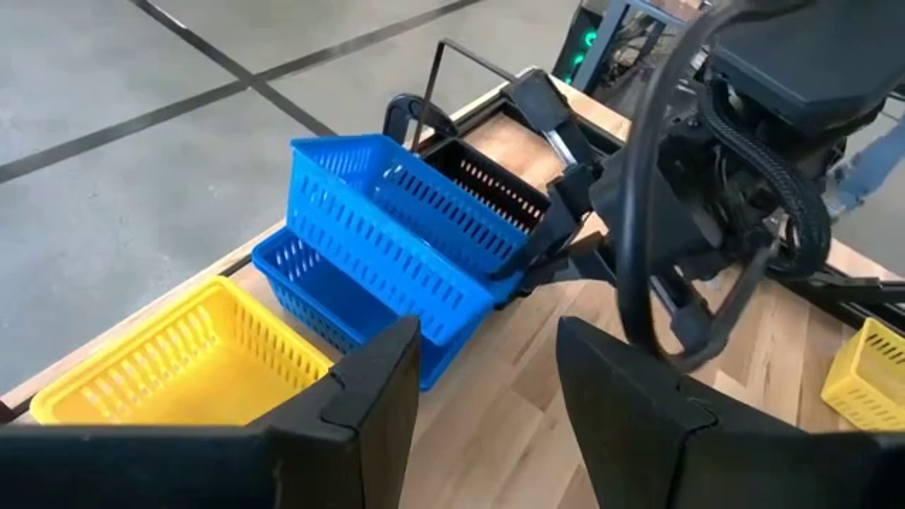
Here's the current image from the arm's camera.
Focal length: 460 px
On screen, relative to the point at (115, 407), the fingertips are higher.
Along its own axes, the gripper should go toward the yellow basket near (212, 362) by 18cm left and 12cm down.
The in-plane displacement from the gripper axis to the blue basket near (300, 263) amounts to 14cm left and 8cm down.
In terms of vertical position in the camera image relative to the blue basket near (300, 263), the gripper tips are further down.
